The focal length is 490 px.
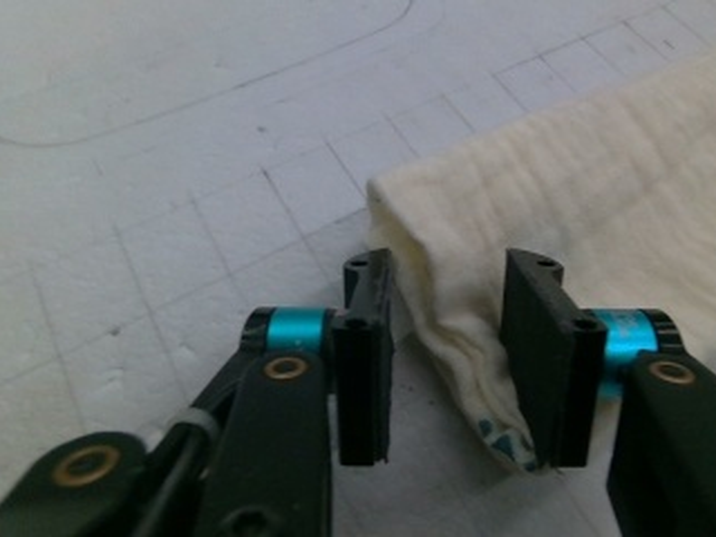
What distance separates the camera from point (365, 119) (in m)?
0.141

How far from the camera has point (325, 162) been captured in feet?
0.439

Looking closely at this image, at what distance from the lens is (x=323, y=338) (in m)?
0.079

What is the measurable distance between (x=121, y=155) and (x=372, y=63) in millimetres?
78

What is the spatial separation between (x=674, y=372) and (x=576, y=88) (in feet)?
0.372

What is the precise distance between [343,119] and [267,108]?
0.88 inches

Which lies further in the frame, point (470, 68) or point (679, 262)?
point (470, 68)

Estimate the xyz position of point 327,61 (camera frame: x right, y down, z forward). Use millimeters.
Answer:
(-9, -65, 152)

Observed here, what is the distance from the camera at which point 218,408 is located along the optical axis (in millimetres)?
70

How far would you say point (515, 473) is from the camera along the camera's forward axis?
96mm

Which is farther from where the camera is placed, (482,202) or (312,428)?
(482,202)

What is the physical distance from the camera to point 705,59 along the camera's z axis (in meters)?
0.150

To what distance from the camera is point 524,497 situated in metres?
0.094

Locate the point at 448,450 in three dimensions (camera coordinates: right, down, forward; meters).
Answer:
(0.019, 0.038, 0.099)

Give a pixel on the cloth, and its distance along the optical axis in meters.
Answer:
(645, 189), 0.110 meters

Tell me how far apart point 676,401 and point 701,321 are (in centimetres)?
4.8

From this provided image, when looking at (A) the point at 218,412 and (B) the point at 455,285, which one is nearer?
(A) the point at 218,412

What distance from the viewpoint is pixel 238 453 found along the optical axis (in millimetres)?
55
